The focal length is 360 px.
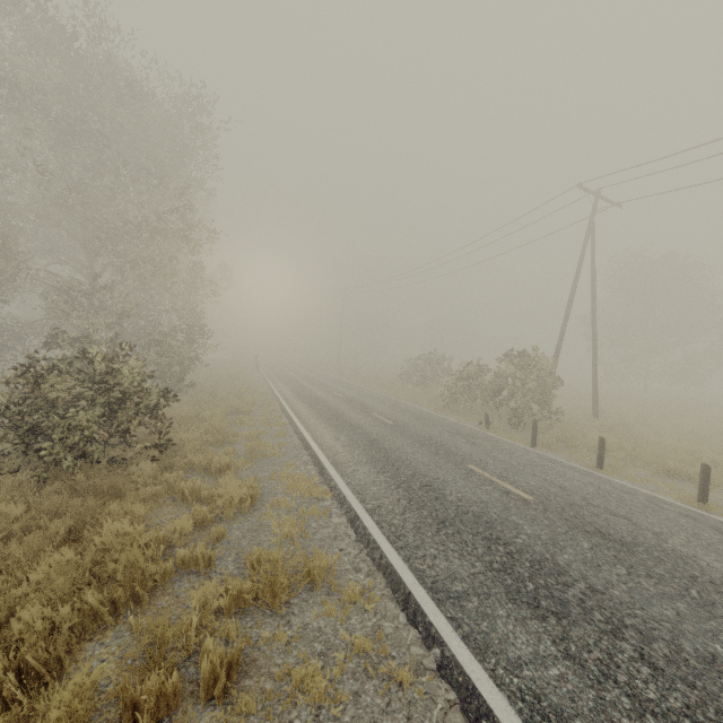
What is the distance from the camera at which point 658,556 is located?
5.62 metres

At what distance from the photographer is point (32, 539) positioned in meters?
4.91

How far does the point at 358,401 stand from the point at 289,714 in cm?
1689

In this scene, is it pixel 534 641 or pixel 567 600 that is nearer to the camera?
pixel 534 641

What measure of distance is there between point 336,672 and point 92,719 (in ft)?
6.87

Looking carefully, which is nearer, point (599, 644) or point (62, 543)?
point (599, 644)

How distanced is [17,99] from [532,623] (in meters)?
21.0

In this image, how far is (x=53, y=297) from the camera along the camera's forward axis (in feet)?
52.6

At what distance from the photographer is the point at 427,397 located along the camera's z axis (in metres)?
25.2

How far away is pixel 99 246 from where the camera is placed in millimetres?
17781

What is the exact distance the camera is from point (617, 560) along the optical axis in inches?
213

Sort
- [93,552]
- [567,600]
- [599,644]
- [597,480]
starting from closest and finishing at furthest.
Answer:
[599,644] → [567,600] → [93,552] → [597,480]

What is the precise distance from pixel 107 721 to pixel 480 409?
717 inches

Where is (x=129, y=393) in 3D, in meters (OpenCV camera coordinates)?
(-5.48, 0.76, 8.54)

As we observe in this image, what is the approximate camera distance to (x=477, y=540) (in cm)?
586

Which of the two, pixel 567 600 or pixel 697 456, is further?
pixel 697 456

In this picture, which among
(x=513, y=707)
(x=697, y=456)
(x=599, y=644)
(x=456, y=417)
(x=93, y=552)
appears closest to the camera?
(x=513, y=707)

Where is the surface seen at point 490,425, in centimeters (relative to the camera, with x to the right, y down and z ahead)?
(579, 286, 1617)

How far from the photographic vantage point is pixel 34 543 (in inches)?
191

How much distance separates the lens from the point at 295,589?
15.7 feet

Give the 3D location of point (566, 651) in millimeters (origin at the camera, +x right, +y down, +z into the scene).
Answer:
(2131, 3012, 3758)
